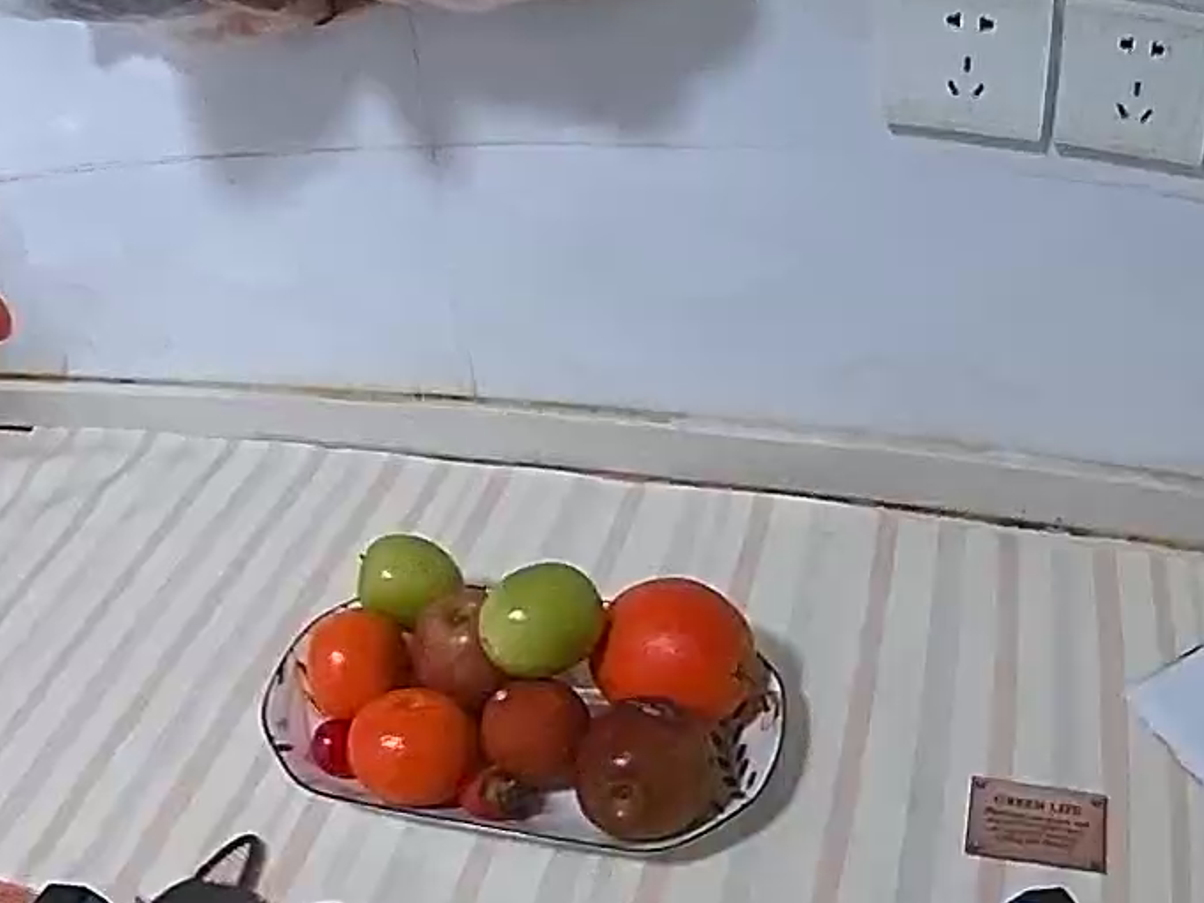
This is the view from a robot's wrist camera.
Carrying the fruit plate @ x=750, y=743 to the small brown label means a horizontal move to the right in the frame.
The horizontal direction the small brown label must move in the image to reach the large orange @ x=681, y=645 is left.
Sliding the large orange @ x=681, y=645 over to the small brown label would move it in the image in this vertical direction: down.
